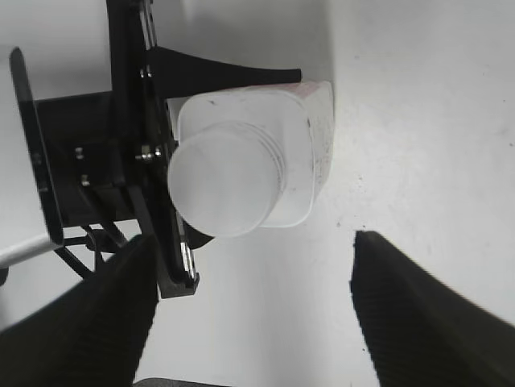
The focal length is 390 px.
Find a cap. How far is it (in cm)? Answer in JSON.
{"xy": [224, 178], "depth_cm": 14.3}
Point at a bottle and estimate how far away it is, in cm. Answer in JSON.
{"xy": [302, 154], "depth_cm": 16.1}
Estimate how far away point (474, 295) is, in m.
0.264
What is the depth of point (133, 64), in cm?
20.0
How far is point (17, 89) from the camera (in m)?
0.130
